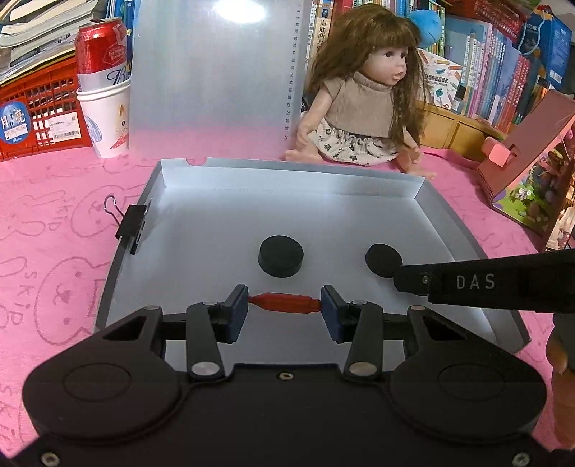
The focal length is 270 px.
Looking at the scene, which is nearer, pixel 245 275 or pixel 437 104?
pixel 245 275

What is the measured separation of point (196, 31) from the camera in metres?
0.250

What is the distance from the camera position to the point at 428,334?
0.069m

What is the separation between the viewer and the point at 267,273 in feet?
0.639

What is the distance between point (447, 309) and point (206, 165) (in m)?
0.256

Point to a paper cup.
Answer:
(104, 93)

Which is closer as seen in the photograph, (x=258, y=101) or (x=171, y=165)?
(x=171, y=165)

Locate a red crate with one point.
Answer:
(32,115)

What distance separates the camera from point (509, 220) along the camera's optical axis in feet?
1.090

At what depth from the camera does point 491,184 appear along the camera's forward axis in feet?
1.132

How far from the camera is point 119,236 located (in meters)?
0.158

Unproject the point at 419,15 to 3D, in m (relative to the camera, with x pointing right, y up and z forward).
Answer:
(0.223, 0.351, 0.300)

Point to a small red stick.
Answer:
[286,303]

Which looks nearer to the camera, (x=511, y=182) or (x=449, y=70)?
(x=511, y=182)

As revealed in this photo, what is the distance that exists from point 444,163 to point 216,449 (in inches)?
20.71

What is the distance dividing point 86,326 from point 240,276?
0.120 metres

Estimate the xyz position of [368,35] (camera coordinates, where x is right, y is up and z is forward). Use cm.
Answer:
(9.5, 21.9, 23.9)

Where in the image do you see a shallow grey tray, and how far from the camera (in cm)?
(449, 230), 24.8 cm

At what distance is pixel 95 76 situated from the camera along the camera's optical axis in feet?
0.685

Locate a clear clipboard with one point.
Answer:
[216,79]

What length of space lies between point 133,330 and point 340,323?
78 millimetres

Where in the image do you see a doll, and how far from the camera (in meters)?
(363,97), 0.312 meters

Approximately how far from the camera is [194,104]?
0.954 ft
